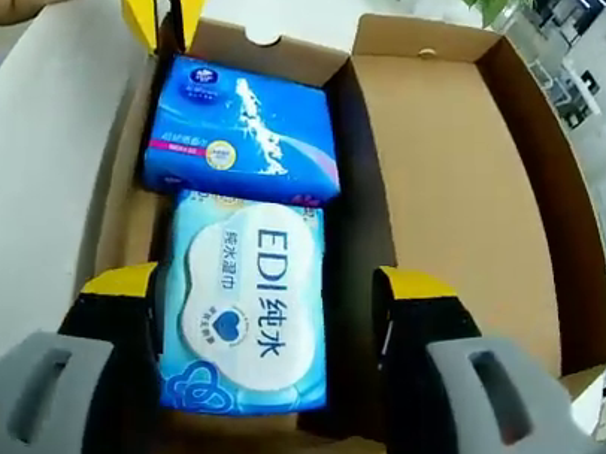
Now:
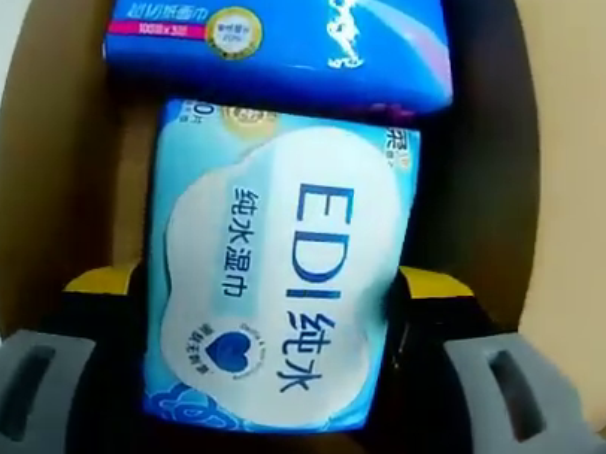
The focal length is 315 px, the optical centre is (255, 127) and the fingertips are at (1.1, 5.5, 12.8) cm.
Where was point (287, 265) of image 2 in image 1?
[255, 270]
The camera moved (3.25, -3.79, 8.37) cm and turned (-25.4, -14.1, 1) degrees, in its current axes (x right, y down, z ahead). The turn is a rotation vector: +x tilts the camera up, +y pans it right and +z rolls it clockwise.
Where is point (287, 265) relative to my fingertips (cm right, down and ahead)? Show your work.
Same point in image 1: (255, 270)
Lens distortion: small
Without the rotation = (255, 270) rotated by (25.4, 14.1, -1) degrees = (333, 122)
Shift in y = 122 − 265 = -143 px
Pixels from centre = 122 − 127 = -5 px
Depth = (focal length × move down − pixels from centre × move ahead) / shift = (315 × (-3.79) − (-5) × 8.37) / (-143) = (-1193.85 − (-41.85)) / (-143) = -1152 / (-143) = 8.1 cm
Right of the camera ≈ 0.9 cm
Down from the camera ≈ 3.8 cm
From the fingertips = (right, down, depth) − fingertips = (0.9, 3.8, 8.1) − (1.1, 5.5, 12.8) = (-0.2, -1.7, -4.7) cm
Is that point where the fingertips would close? maybe
